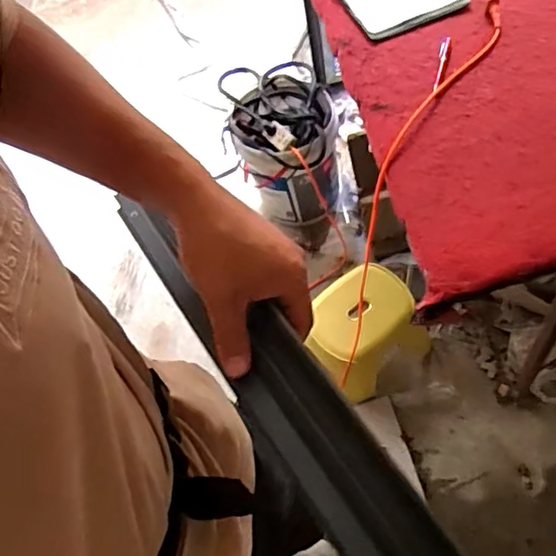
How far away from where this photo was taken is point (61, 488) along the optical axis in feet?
0.978

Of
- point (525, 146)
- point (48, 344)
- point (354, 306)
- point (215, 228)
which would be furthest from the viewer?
point (354, 306)

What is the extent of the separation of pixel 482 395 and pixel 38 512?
1.327 metres

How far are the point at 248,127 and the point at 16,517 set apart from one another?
4.658 ft

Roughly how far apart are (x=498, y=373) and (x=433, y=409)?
0.677 feet

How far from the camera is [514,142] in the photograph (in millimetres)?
816

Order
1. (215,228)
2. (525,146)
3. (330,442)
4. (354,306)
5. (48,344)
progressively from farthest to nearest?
1. (354,306)
2. (525,146)
3. (215,228)
4. (330,442)
5. (48,344)

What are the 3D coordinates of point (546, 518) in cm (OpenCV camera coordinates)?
(65.6, 58.0, 126.0)

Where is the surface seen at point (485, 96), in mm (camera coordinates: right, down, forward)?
(349, -302, 874)

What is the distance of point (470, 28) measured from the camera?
3.138 ft

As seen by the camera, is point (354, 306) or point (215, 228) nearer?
point (215, 228)

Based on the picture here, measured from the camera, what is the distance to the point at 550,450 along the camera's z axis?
132.7 centimetres

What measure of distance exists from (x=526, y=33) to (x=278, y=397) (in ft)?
2.833

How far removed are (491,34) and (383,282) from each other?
2.114 feet

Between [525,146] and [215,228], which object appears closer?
[215,228]

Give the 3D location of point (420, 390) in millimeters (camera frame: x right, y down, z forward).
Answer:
(390, 297, 1434)

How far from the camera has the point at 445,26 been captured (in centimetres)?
96.8

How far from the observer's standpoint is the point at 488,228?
0.757m

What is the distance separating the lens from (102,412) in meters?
0.323

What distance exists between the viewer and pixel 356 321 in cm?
136.3

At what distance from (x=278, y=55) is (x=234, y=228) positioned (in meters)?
1.954

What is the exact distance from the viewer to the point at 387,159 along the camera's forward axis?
34.68 inches

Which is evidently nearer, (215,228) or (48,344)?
(48,344)
